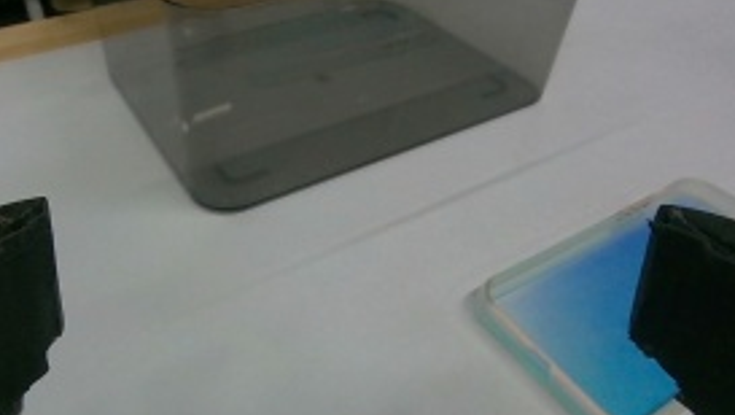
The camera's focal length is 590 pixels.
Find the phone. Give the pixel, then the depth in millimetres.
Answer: (582,324), 239mm
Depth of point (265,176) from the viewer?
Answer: 262mm
